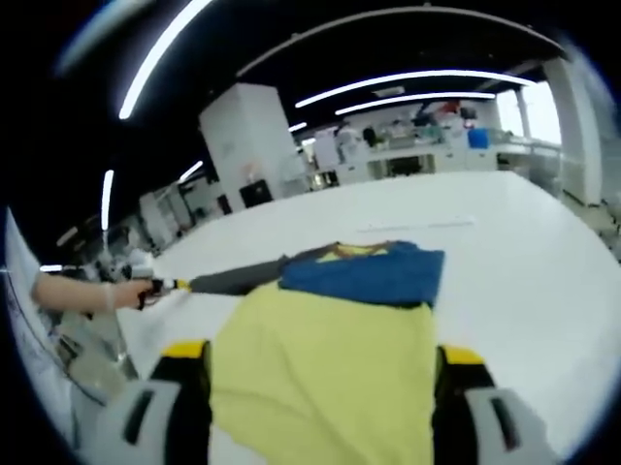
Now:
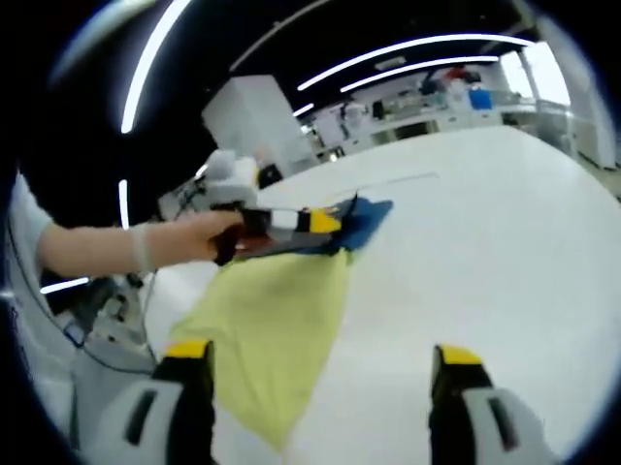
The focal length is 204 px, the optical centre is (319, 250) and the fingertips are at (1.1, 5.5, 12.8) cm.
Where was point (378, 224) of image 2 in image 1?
[440, 274]
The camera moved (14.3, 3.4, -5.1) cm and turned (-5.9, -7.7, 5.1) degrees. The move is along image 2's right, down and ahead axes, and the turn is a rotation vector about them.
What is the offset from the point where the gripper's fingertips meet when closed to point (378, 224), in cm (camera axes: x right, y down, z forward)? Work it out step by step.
Same point in image 1: (440, 274)
Lens distortion: too large to triangulate
Estimated depth ≈ 31.1 cm
Right of the camera ≈ 9.3 cm
Down from the camera ≈ -4.1 cm
From the fingertips = (right, down, depth) - fingertips = (9.3, -4.1, 31.1) - (1.1, 5.5, 12.8) = (8.2, -9.6, 18.3) cm
Between the fingers? no
